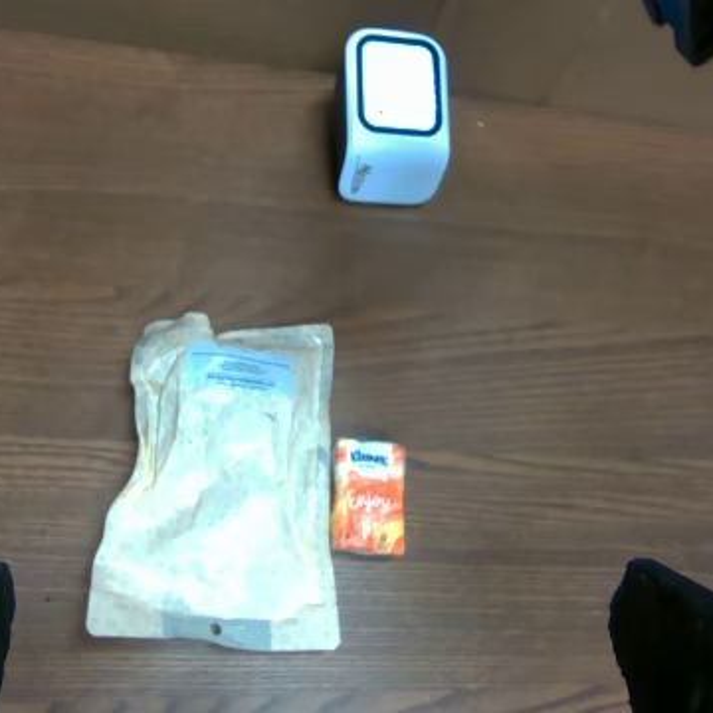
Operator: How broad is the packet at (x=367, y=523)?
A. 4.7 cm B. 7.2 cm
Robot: A
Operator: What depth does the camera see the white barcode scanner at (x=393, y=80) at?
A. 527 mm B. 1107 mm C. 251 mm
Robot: A
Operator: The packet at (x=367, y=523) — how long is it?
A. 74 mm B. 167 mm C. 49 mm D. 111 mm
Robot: A
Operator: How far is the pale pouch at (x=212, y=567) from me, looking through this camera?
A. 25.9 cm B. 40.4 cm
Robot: B
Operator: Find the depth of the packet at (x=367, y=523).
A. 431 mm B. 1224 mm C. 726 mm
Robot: A
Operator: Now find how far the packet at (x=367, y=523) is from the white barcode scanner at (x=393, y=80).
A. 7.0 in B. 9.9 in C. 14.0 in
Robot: C
